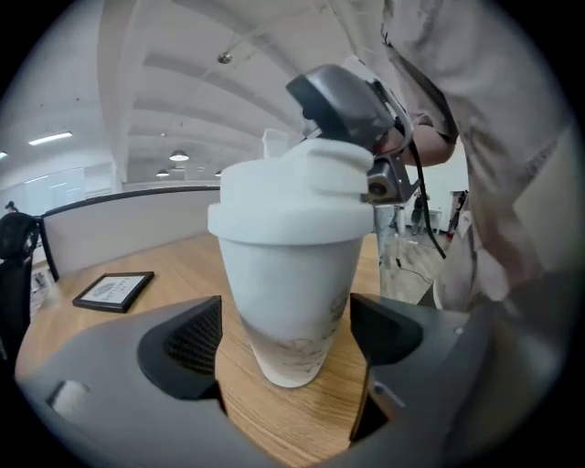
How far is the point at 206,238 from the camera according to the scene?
61.8 cm

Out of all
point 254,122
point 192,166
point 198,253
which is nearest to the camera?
point 198,253

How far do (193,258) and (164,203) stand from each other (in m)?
0.360

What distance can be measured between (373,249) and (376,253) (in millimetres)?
45

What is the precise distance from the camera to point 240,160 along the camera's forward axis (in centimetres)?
728.4

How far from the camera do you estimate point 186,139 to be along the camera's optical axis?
3980 mm

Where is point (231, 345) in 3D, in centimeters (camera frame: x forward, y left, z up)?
(15.1, 8.0, -16.0)

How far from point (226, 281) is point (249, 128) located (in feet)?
19.411

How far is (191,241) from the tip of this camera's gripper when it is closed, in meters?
0.647

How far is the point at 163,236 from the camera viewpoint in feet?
1.696

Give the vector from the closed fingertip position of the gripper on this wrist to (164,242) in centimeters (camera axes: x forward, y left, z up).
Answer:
(41.5, 60.0, 0.1)

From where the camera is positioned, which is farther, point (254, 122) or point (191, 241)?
point (254, 122)

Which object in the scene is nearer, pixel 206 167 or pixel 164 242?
pixel 164 242

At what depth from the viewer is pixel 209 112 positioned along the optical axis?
3062 millimetres

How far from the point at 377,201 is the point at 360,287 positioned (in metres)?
0.216

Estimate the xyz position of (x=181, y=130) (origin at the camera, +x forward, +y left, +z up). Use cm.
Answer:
(336.6, 372.0, 351.7)

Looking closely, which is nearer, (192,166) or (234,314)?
(234,314)

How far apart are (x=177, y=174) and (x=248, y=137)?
3754mm

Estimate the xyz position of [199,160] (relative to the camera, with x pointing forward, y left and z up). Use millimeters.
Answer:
(5895, 4598, 3679)

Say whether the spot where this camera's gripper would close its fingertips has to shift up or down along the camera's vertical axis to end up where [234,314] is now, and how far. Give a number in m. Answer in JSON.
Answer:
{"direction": "down", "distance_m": 0.090}

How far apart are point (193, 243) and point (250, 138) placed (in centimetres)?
627.2

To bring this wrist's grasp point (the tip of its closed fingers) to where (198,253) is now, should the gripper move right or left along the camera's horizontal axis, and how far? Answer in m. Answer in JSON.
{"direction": "left", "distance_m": 0.331}

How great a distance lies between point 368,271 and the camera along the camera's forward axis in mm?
334

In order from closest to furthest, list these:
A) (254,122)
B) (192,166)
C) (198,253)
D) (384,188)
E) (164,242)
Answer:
1. (384,188)
2. (198,253)
3. (164,242)
4. (254,122)
5. (192,166)

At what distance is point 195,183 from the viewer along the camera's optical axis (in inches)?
234.46

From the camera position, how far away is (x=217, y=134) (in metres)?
4.377

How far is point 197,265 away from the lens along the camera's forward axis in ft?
1.184
